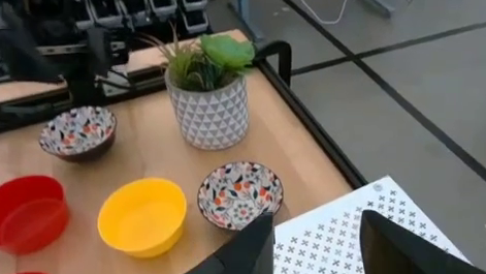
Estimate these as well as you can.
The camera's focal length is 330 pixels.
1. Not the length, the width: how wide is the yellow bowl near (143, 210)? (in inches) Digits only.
4.5
